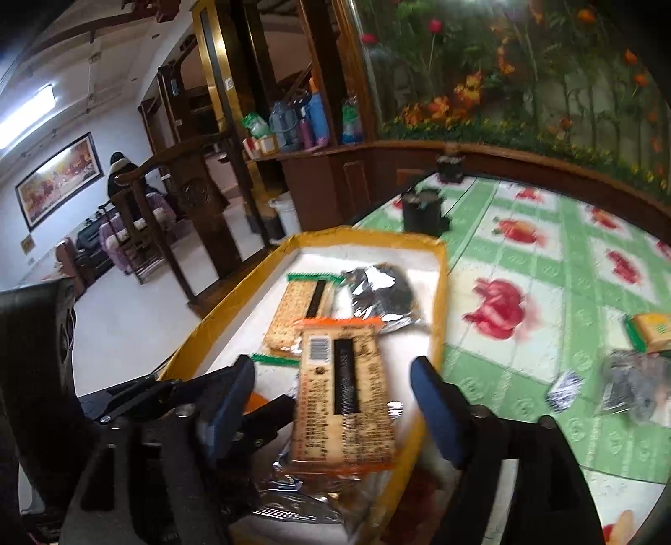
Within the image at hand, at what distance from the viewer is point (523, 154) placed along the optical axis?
780 millimetres

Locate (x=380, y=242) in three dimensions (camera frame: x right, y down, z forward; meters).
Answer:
(0.053, -0.051, 0.273)

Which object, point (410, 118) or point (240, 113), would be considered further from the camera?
point (240, 113)

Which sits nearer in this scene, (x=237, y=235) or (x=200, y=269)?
(x=200, y=269)

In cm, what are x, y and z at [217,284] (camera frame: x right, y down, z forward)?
(-40.6, -1.7, 85.8)

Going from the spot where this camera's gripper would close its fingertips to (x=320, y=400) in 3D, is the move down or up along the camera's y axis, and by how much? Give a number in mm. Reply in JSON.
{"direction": "down", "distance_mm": 27}

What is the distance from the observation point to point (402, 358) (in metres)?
0.19

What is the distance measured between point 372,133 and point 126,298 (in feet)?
8.45

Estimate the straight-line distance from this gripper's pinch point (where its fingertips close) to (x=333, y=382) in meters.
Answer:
0.03

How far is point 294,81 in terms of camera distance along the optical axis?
1.50m

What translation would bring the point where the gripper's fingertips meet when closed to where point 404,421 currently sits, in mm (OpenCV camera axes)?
(47, 51, 21)

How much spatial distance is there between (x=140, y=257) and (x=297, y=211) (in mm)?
1958

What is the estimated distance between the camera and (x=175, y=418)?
0.211ft

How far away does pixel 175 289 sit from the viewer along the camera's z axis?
188.0 centimetres

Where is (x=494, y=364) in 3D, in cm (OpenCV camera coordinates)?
(13.1, 6.0, 17.1)

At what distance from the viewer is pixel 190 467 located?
0.150 feet

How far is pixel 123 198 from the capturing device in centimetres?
174.9

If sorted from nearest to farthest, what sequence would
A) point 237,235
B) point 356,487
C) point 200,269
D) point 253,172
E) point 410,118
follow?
point 356,487 < point 410,118 < point 253,172 < point 200,269 < point 237,235

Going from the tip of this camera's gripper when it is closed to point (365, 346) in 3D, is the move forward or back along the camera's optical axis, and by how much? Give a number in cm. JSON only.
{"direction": "forward", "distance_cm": 4.3}

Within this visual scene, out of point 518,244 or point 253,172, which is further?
point 253,172

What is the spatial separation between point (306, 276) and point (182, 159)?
0.72 meters

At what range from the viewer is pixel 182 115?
235.7 centimetres

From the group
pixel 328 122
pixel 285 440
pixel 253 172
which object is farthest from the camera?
pixel 253 172

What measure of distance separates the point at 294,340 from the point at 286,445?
0.283 ft

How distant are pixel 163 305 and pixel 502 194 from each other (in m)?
2.14

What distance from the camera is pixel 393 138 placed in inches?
46.55

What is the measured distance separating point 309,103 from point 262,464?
171.4cm
